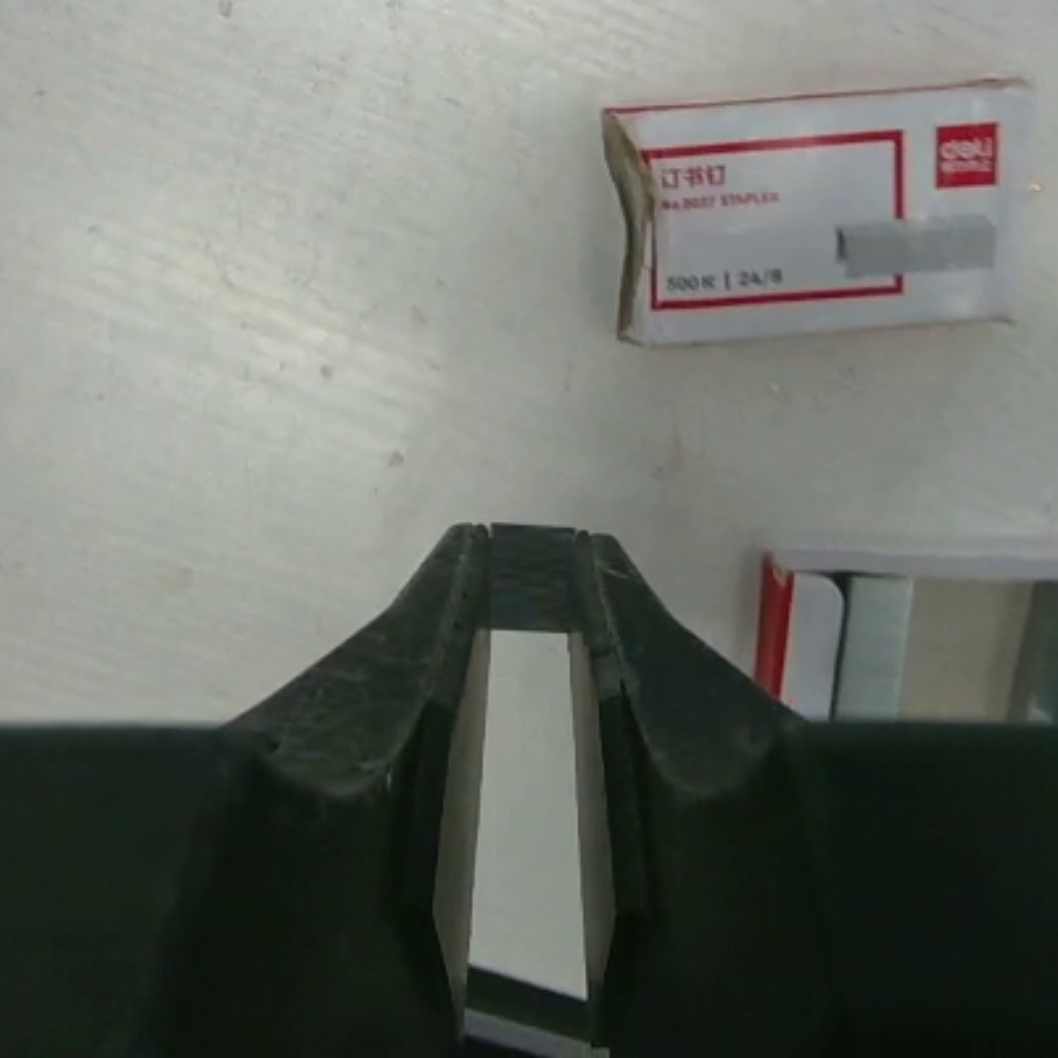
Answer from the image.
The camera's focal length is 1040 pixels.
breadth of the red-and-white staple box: 0.038 metres.
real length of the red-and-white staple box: 0.064 metres.
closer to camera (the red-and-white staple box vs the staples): The staples.
